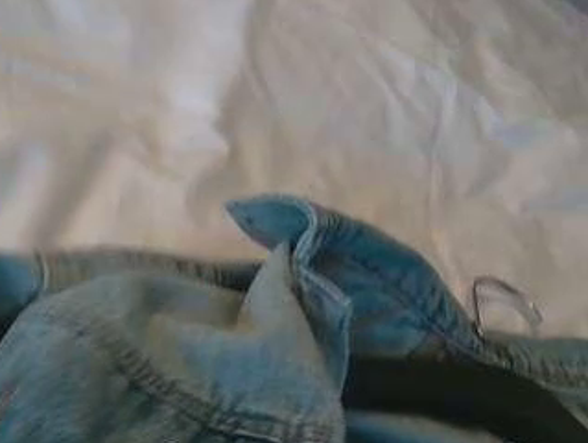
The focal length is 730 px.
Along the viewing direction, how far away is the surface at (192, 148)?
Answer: About 18.4 in
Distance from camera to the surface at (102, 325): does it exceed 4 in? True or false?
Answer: True
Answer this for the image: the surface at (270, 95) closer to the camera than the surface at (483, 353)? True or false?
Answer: False
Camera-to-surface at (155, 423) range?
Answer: About 8.8 in
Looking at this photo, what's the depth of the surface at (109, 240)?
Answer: About 14.5 in
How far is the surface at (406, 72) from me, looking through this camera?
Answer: About 26.5 in
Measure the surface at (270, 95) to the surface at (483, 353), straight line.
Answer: About 10.0 in
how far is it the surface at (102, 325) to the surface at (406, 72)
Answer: About 19.6 in
